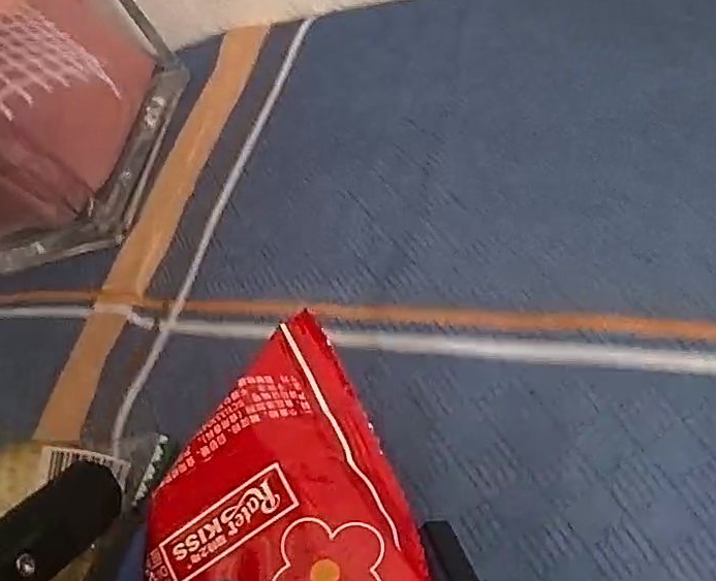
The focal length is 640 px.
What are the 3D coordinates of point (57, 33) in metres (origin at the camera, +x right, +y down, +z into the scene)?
(-0.082, -0.076, 0.156)

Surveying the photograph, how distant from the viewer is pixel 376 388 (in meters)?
0.155

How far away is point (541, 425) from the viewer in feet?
0.436

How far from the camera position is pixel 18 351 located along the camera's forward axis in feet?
0.741

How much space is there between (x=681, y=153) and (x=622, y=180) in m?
0.020

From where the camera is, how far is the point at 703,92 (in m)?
0.166

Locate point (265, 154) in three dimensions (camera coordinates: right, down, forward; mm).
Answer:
(-33, -50, 226)

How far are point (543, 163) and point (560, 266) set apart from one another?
36mm

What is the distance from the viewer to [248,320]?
0.184 m

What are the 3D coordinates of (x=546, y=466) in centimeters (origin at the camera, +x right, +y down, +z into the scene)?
(4.1, 3.6, 12.8)

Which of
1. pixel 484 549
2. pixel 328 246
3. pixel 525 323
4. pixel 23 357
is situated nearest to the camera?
pixel 484 549

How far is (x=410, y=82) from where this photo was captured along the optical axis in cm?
21.7

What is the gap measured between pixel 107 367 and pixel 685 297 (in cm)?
17.3

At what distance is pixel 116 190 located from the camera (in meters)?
0.248

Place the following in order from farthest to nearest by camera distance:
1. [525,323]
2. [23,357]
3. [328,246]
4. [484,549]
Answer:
[23,357]
[328,246]
[525,323]
[484,549]

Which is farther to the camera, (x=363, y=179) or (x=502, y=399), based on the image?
(x=363, y=179)

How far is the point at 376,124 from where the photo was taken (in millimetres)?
211

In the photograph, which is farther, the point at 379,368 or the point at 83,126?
the point at 83,126

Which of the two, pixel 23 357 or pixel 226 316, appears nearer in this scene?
pixel 226 316

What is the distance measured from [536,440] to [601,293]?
1.54 inches

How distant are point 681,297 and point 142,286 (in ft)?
0.557

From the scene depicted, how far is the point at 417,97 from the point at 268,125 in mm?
59

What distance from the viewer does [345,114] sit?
0.724 feet
